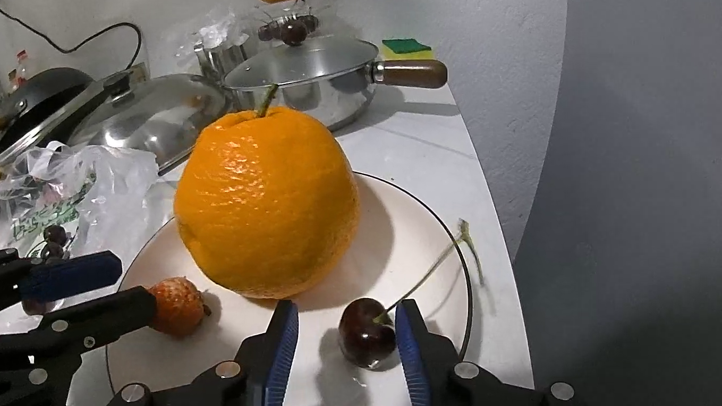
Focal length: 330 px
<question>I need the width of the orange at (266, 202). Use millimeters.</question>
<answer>81 mm.</answer>
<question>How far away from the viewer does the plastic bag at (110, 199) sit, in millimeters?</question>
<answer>193 mm.</answer>
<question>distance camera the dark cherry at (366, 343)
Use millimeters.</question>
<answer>120 mm.</answer>
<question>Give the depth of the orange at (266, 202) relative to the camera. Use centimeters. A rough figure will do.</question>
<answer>12 cm.</answer>
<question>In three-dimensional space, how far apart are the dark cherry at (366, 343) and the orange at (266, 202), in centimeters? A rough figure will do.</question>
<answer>7 cm.</answer>
